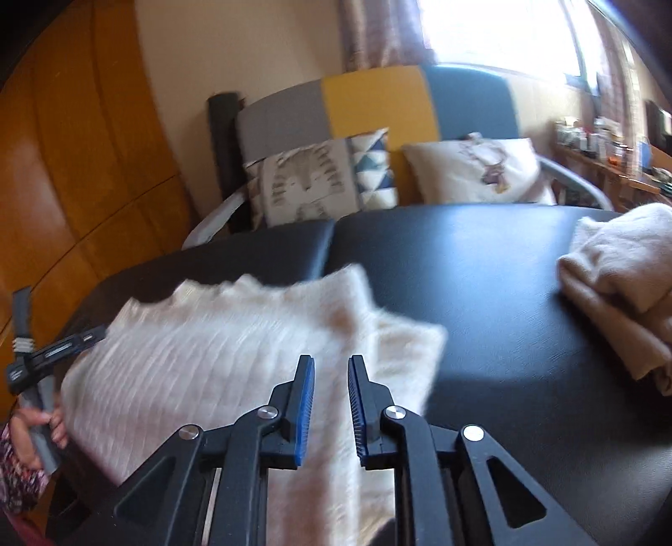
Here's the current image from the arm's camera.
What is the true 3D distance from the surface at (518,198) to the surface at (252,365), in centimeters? 86.4 centimeters.
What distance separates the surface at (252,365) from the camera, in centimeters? 19.5 centimeters.
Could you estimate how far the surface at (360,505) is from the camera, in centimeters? 10.6 centimeters.
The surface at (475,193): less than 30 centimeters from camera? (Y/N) N.
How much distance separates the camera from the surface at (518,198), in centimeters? 62.4 centimeters.
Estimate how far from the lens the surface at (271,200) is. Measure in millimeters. 820 millimeters.
